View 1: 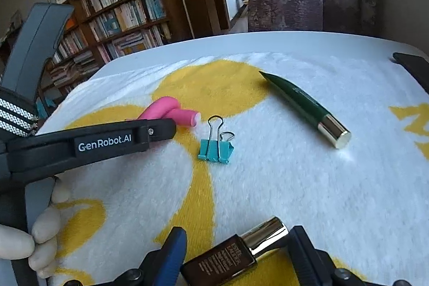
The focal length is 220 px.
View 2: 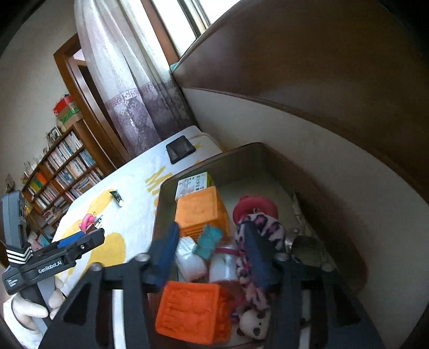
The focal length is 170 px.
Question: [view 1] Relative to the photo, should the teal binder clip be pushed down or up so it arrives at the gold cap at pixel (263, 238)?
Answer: down

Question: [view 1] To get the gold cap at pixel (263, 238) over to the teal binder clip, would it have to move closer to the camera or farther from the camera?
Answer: farther

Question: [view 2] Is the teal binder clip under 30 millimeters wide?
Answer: yes

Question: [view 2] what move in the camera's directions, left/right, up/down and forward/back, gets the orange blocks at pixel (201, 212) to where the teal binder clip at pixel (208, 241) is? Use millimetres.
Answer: 9 millimeters right, 21 millimeters down and 35 millimeters back

